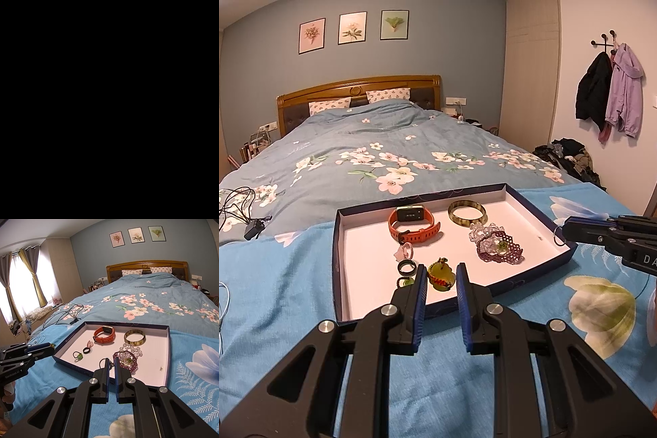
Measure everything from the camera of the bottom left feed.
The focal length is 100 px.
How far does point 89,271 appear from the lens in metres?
2.488

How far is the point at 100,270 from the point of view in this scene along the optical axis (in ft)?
7.665

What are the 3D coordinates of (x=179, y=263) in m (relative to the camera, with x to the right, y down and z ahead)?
(1.349, -1.315, 1.360)

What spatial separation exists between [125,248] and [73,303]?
174.1cm

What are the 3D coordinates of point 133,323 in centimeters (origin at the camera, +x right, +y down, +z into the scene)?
(7.2, -1.4, 30.7)

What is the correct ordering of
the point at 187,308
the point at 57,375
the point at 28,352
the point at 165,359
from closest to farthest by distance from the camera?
the point at 28,352 < the point at 165,359 < the point at 57,375 < the point at 187,308

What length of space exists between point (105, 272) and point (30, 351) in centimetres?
261.6

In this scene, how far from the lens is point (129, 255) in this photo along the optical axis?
5.973ft

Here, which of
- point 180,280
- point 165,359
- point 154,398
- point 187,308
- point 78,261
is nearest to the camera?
point 154,398

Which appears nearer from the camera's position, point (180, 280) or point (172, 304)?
point (172, 304)

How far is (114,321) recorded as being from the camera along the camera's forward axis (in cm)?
53.3

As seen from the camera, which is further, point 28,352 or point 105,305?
point 105,305

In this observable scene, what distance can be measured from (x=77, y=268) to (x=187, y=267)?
2.790 metres

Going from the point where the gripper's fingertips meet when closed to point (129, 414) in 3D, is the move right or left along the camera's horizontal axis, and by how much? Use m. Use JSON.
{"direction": "right", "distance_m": 0.030}

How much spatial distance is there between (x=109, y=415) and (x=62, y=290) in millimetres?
2712

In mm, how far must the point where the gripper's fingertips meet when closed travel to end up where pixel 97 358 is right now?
138

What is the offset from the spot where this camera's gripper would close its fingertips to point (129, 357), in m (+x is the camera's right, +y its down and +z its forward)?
(0.042, 0.021, 0.099)

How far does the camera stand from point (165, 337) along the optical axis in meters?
0.264

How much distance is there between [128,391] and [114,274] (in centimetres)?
242.8

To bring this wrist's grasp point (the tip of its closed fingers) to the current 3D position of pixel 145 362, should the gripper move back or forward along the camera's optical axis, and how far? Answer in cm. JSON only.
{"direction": "forward", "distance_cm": 8.7}

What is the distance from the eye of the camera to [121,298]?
0.776 meters

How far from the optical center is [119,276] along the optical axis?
82.28 inches

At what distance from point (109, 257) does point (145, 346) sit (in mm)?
2492

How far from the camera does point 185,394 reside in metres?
0.119

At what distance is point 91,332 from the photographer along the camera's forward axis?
1.219ft

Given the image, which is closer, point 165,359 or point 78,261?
point 165,359

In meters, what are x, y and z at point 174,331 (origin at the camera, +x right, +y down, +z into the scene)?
(0.193, 0.005, 0.264)
